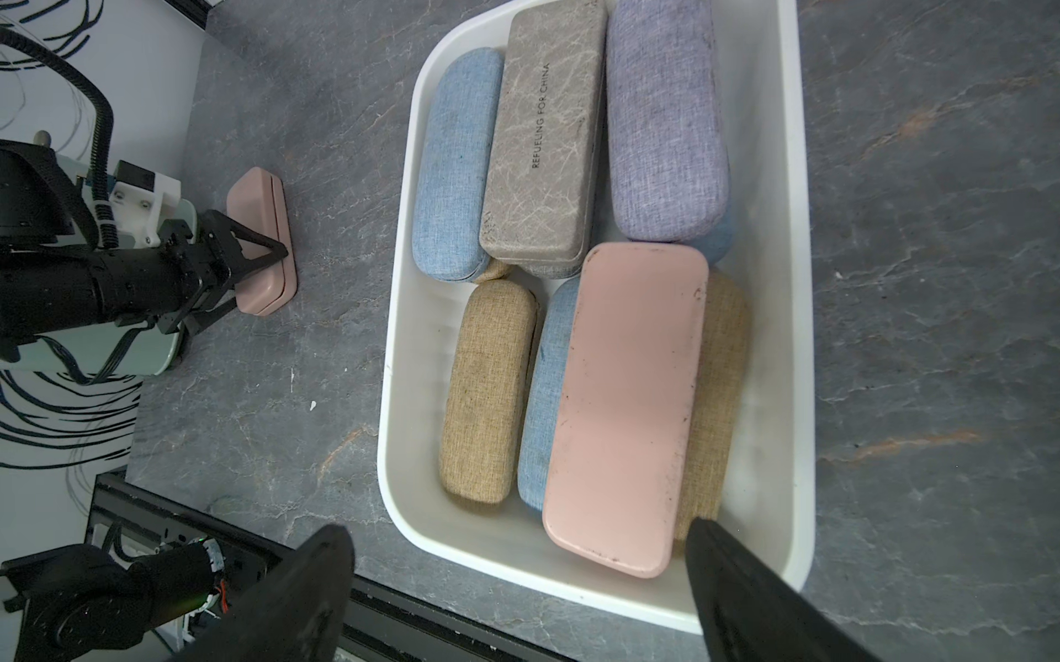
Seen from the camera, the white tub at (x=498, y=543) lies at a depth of 237 millimeters.
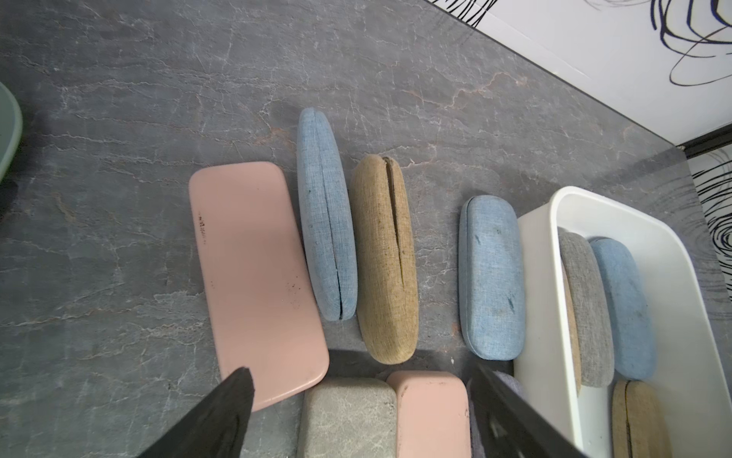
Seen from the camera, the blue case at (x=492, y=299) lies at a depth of 251 millimeters.
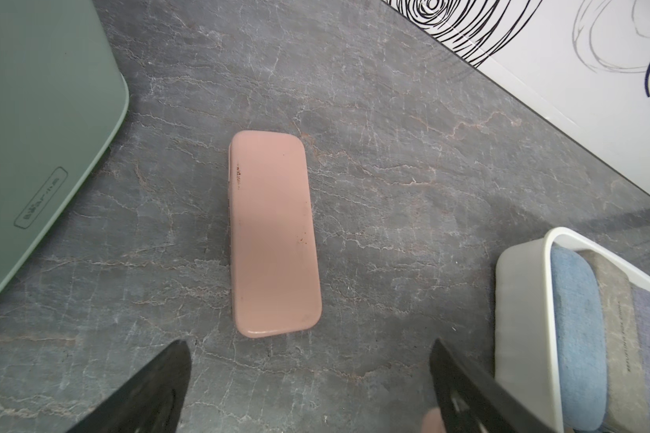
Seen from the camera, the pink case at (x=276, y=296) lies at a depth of 205 millimeters.
